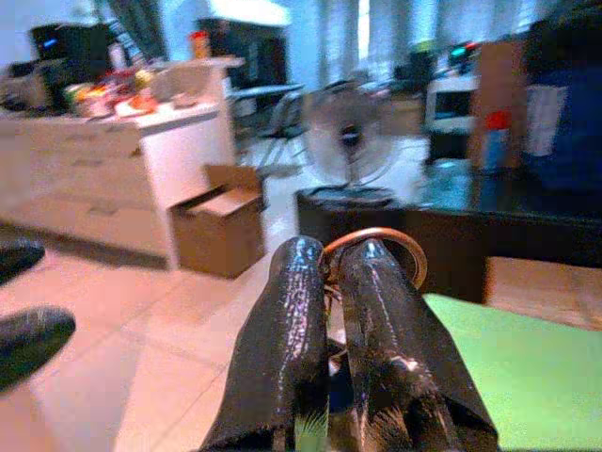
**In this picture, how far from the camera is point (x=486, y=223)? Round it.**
35 inches.

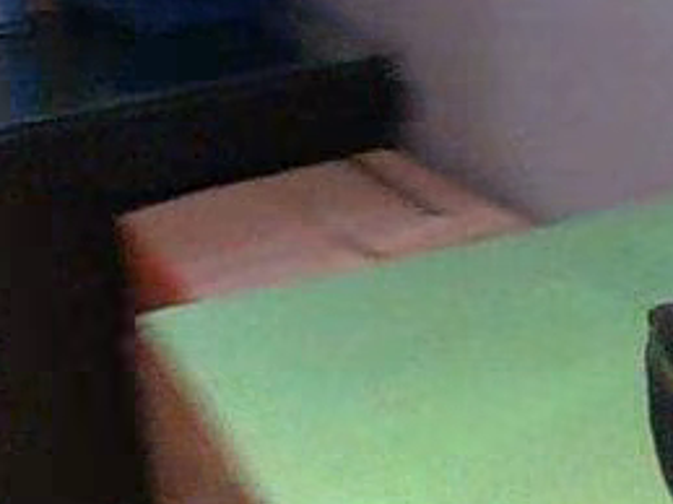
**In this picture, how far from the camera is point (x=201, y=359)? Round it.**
24 inches.

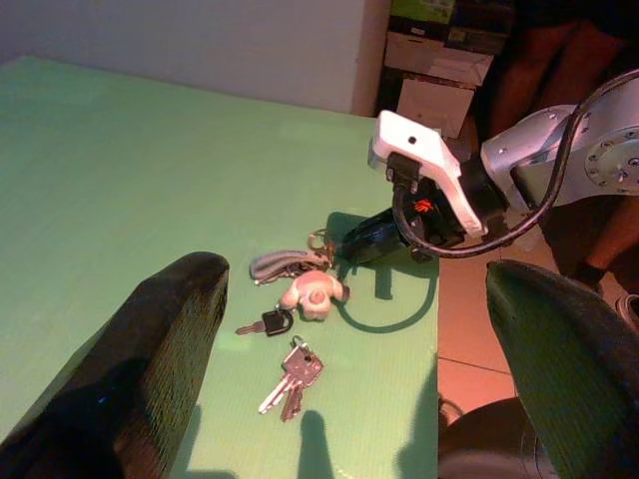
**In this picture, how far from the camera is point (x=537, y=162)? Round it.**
10 inches.

